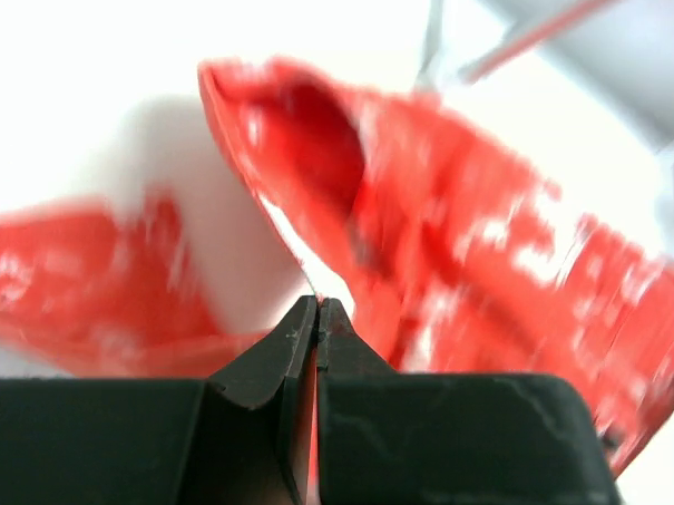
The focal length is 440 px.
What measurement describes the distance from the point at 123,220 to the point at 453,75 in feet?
1.133

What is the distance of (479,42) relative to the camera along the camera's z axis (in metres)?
0.541

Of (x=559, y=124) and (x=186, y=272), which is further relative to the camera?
(x=559, y=124)

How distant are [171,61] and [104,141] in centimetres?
8.4

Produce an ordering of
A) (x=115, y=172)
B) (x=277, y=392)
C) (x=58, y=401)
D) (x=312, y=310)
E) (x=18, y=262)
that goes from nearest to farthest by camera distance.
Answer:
(x=58, y=401), (x=277, y=392), (x=312, y=310), (x=18, y=262), (x=115, y=172)

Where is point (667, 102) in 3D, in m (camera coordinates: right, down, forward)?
(0.543, -0.247, 0.717)

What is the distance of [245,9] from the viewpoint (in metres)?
0.375

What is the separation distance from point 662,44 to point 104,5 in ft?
2.348

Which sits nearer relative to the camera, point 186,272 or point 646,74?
point 186,272

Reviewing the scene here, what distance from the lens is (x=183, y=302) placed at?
29.9 centimetres

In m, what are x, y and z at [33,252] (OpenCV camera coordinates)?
(-0.183, 0.000, 0.259)

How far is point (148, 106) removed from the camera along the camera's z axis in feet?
1.032

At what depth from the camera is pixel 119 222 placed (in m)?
0.289

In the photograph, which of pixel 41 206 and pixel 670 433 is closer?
pixel 41 206

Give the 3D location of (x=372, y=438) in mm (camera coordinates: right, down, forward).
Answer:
(3, 14, 32)

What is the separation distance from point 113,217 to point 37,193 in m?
0.044

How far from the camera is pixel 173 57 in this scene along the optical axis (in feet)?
1.089

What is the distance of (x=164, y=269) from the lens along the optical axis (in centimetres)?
29.9

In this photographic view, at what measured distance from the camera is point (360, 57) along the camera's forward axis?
43.5 centimetres

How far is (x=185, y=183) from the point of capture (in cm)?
31.7

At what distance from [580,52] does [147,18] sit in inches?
24.15

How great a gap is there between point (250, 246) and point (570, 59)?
60.8 centimetres

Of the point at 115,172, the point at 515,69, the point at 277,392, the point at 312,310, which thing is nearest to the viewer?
the point at 277,392
